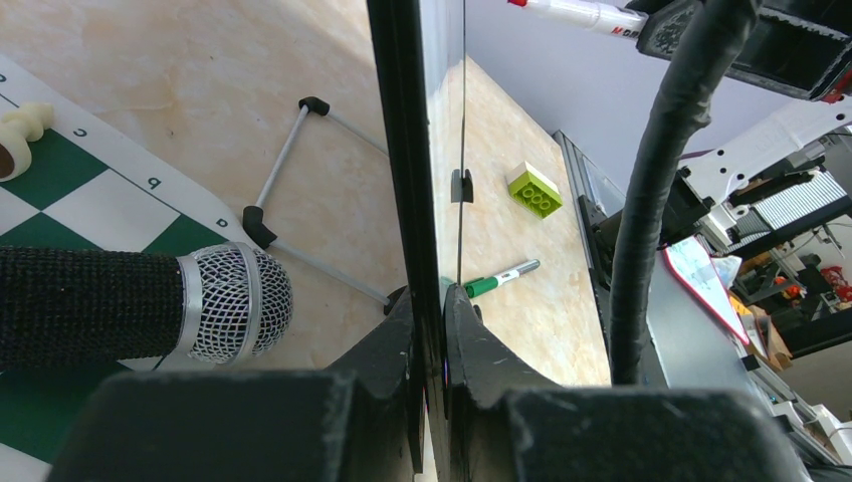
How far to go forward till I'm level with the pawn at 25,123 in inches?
2.8

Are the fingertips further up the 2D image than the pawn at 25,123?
no

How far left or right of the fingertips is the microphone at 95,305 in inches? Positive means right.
-4.3

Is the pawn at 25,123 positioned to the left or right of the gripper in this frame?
left

